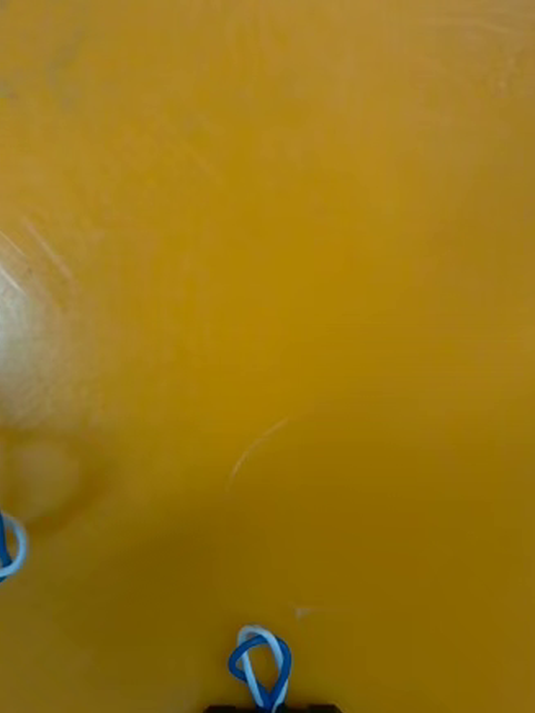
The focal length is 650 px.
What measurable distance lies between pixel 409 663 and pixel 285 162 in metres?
0.072

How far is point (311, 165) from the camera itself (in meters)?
0.076

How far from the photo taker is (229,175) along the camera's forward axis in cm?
7.6

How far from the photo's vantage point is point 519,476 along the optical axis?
85 mm

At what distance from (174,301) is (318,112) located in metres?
0.027

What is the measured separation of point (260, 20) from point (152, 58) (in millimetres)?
12

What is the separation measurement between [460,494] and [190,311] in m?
0.043

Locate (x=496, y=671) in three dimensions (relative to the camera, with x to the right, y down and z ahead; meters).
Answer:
(0.034, 0.047, 0.092)

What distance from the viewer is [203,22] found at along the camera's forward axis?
7.2 centimetres

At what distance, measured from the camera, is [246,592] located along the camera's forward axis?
0.089m

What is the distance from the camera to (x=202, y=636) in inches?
3.56

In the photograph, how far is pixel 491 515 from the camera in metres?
0.086

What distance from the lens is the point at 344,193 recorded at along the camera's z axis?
7.6cm

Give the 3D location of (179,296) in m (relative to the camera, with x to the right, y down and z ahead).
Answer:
(-0.011, -0.007, 0.079)

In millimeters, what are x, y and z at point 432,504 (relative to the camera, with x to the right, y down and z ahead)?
(22, 20, 86)

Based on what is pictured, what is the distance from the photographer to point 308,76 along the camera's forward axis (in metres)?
0.074

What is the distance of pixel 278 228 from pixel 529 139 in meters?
0.030
